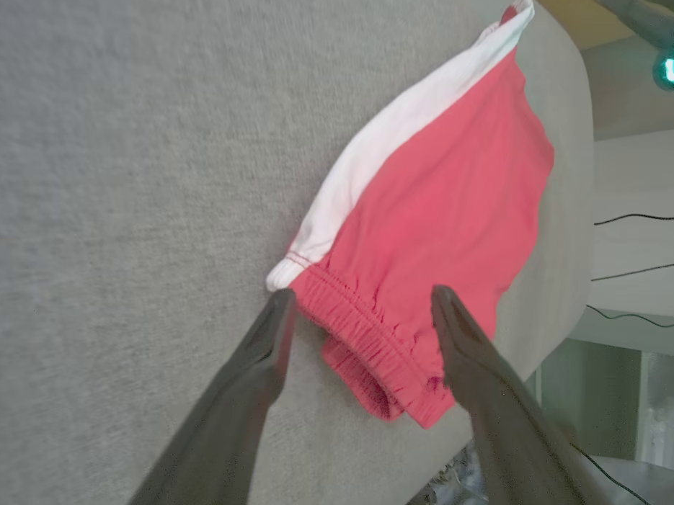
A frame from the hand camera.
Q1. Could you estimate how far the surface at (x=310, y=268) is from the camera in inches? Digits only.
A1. 5.9

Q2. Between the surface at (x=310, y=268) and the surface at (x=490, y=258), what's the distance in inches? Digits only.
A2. 6.4

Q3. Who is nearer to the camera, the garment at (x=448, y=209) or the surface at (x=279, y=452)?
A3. surface at (x=279, y=452)

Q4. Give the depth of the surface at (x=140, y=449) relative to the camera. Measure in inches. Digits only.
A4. 5.3

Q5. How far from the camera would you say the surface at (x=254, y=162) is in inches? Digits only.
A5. 6.2

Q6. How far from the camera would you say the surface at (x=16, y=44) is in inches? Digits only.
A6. 4.3

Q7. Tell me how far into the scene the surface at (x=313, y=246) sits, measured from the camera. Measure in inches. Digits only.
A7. 6.0

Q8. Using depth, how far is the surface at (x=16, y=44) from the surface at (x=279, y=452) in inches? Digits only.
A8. 7.4

